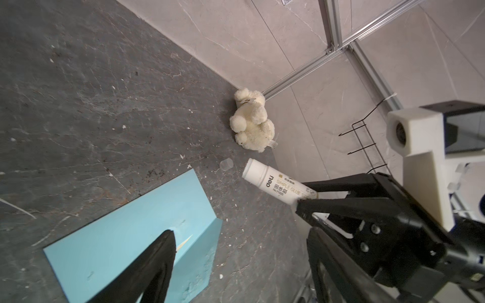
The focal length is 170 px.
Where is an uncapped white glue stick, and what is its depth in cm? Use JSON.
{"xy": [272, 183], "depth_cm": 17.1}
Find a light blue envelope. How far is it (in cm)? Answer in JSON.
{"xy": [110, 244], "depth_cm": 20.6}
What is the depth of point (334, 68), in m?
0.74
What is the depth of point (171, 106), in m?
0.38
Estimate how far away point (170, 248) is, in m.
0.09
